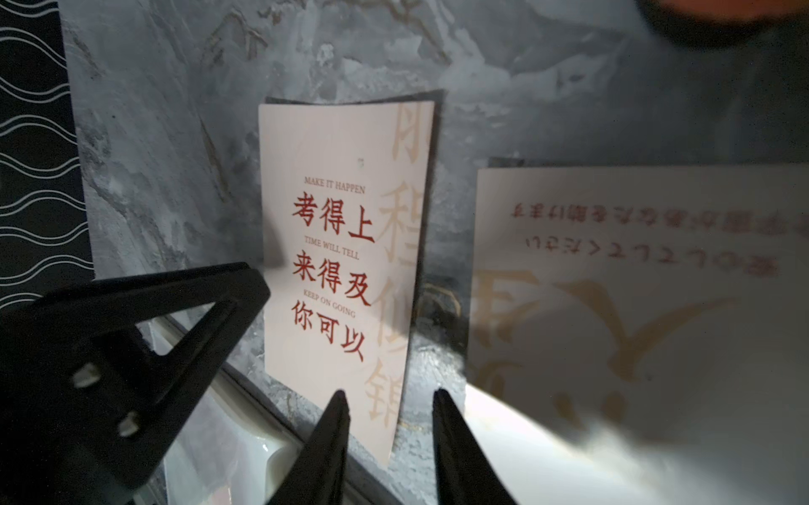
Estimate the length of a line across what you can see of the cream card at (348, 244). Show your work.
Physical size ≈ 14.5 cm
Edges: (346, 105), (351, 433)
Apparent size = sqrt((351 - 346)^2 + (433 - 105)^2) = 328 px
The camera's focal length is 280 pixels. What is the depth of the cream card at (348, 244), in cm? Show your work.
Depth = focal length * physical size / apparent size = 280 * 14.5 / 328 = 12.4 cm
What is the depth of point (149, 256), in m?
0.250
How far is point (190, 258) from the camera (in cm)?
20.9
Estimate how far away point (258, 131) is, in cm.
14.7
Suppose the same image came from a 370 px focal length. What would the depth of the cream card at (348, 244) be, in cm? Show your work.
Depth = focal length * physical size / apparent size = 370 * 14.5 / 328 = 16.4 cm
